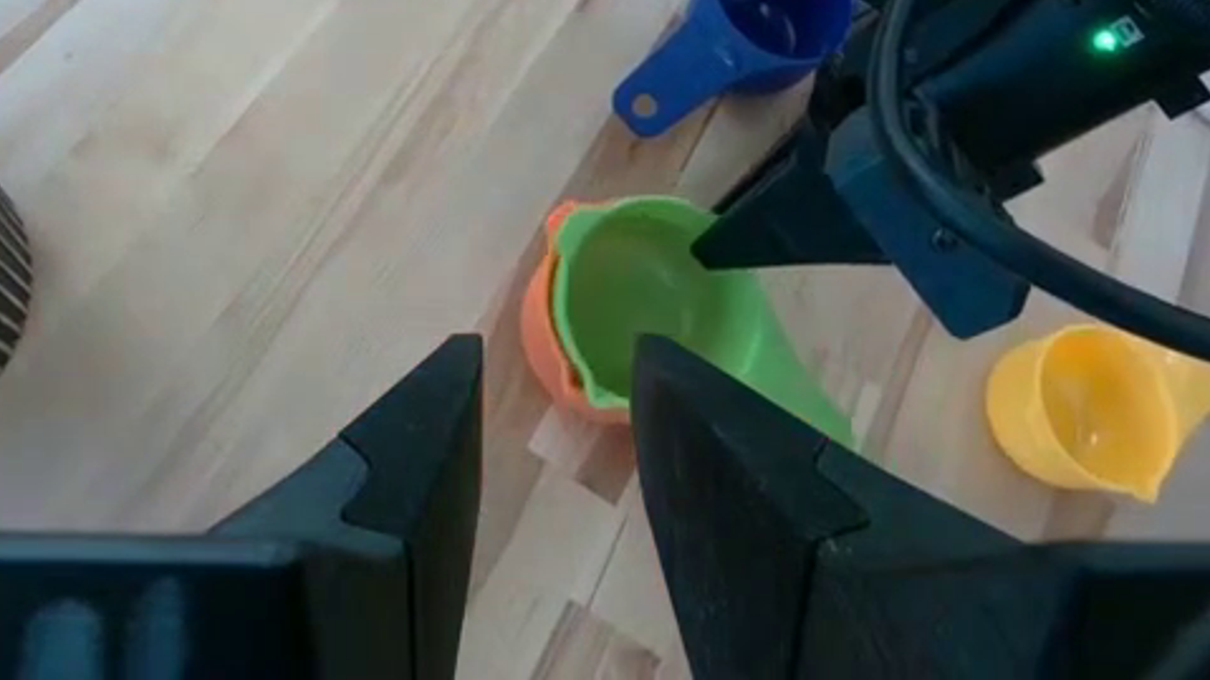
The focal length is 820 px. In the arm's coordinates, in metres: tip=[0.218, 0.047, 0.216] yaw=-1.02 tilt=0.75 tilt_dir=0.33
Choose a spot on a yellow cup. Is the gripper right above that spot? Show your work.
Yellow cup: at (1102, 400)
Where the gripper would land: (402, 496)
Error right in the picture ~ 0.325 m
Error up in the picture ~ 0.044 m
Picture right, in the arm's axes = (cos(yaw), sin(yaw)) = (cos(-1.02), sin(-1.02)) = (0.523, -0.852)
Picture up, in the arm's axes = (-sin(yaw), cos(yaw)) = (0.852, 0.523)
Move = error right * picture right + error up * picture up = 0.325 * (0.523, -0.852) + 0.044 * (0.852, 0.523) = (0.207, -0.254) m
New position = tip + move = (0.218, 0.047) + (0.207, -0.254) = (0.425, -0.207) m
Length of the move = sqrt(0.207**2 + (-0.254)**2) = 0.328 m
Lined up (within 0.02 m)? 0.328 >= 0.02, so no
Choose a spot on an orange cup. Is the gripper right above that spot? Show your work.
Orange cup: at (541, 342)
Where the gripper would land: (402, 496)
Error right in the picture ~ 0.048 m
Error up in the picture ~ 0.055 m
Picture right, in the arm's axes = (cos(yaw), sin(yaw)) = (cos(-1.02), sin(-1.02)) = (0.523, -0.852)
Picture up, in the arm's axes = (-sin(yaw), cos(yaw)) = (0.852, 0.523)
Move = error right * picture right + error up * picture up = 0.048 * (0.523, -0.852) + 0.055 * (0.852, 0.523) = (0.072, -0.012) m
New position = tip + move = (0.218, 0.047) + (0.072, -0.012) = (0.290, 0.035) m
Length of the move = sqrt(0.072**2 + (-0.012)**2) = 0.073 m
Lined up (within 0.02 m)? 0.073 >= 0.02, so no
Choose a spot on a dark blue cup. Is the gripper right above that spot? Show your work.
Dark blue cup: at (716, 56)
Where the gripper would land: (402, 496)
Error right in the picture ~ 0.127 m
Error up in the picture ~ 0.185 m
Picture right, in the arm's axes = (cos(yaw), sin(yaw)) = (cos(-1.02), sin(-1.02)) = (0.523, -0.852)
Picture up, in the arm's axes = (-sin(yaw), cos(yaw)) = (0.852, 0.523)
Move = error right * picture right + error up * picture up = 0.127 * (0.523, -0.852) + 0.185 * (0.852, 0.523) = (0.224, -0.011) m
New position = tip + move = (0.218, 0.047) + (0.224, -0.011) = (0.442, 0.036) m
Length of the move = sqrt(0.224**2 + (-0.011)**2) = 0.224 m
Lined up (within 0.02 m)? 0.224 >= 0.02, so no
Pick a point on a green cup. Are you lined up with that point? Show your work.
Green cup: at (635, 289)
Where the gripper would land: (402, 496)
Error right in the picture ~ 0.086 m
Error up in the picture ~ 0.077 m
Picture right, in the arm's axes = (cos(yaw), sin(yaw)) = (cos(-1.02), sin(-1.02)) = (0.523, -0.852)
Picture up, in the arm's axes = (-sin(yaw), cos(yaw)) = (0.852, 0.523)
Move = error right * picture right + error up * picture up = 0.086 * (0.523, -0.852) + 0.077 * (0.852, 0.523) = (0.111, -0.033) m
New position = tip + move = (0.218, 0.047) + (0.111, -0.033) = (0.329, 0.014) m
Length of the move = sqrt(0.111**2 + (-0.033)**2) = 0.116 m
Lined up (within 0.02 m)? 0.116 >= 0.02, so no
